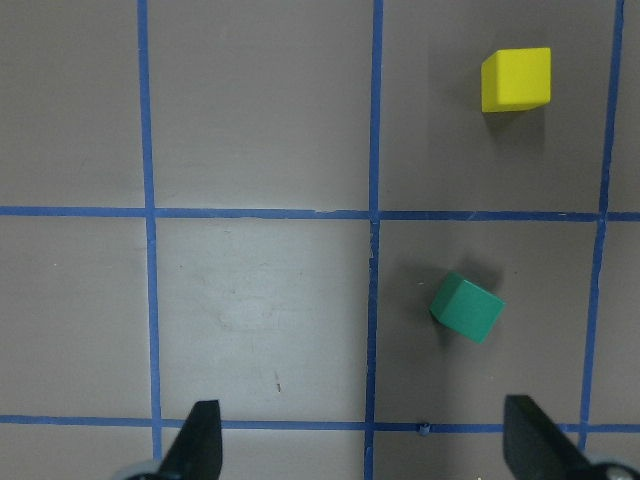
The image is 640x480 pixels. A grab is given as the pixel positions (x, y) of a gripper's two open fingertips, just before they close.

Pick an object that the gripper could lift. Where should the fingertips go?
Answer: [[444, 333], [482, 274]]

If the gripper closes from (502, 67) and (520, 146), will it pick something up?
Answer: No

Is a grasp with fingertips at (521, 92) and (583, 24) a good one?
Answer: No

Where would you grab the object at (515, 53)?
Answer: [[475, 112], [538, 46]]

